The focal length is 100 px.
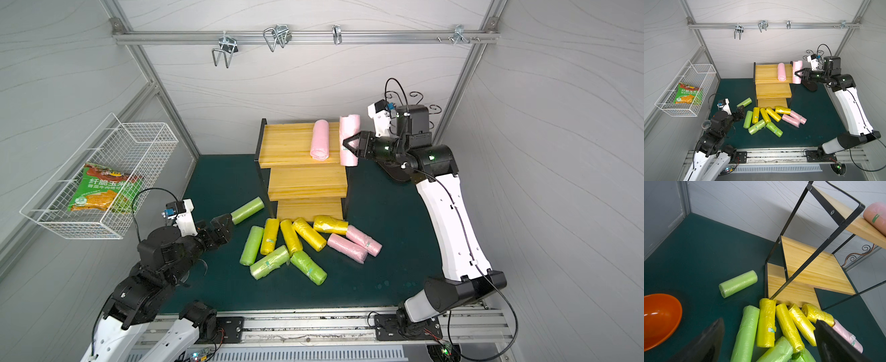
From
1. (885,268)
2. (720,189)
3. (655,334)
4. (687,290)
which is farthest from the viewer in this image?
(885,268)

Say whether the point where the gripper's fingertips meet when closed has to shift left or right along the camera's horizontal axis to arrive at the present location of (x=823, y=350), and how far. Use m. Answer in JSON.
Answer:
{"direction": "right", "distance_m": 0.040}

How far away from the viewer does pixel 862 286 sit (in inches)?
27.71

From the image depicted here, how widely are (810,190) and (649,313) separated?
1.609 feet

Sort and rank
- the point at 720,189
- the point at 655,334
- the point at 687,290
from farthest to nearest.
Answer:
1. the point at 720,189
2. the point at 687,290
3. the point at 655,334

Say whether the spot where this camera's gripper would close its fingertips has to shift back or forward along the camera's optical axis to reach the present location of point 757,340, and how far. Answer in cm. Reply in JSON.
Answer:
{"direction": "forward", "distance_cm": 21.1}

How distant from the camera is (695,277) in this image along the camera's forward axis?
0.369 meters

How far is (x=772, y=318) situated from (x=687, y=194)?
64.0cm

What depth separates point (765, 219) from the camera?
582 millimetres

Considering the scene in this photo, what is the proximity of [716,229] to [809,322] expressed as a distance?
0.593 m

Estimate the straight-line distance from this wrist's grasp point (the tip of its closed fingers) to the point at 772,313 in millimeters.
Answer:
258

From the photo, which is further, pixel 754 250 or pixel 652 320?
pixel 754 250

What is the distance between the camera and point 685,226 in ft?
1.568

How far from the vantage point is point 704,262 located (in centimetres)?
41.2

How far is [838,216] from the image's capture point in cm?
15.8

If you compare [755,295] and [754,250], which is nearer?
[755,295]

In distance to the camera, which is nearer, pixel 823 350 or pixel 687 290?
pixel 823 350

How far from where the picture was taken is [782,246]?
1.169 feet

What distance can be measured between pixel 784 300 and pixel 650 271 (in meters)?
0.461

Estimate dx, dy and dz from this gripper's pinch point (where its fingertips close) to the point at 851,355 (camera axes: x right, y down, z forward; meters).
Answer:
(0.041, -0.006, -0.044)

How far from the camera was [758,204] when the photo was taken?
53.0 cm

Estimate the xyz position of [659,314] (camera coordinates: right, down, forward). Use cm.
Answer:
(-26.1, 10.1, 27.0)

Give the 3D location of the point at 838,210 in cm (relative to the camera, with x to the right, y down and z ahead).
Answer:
(12.7, -9.8, 16.5)

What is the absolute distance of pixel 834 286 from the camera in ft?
1.087

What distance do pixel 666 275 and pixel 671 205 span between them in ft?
1.029

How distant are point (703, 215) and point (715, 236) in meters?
0.182

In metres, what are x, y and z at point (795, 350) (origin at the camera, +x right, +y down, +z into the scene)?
(0.092, 0.219, 0.303)
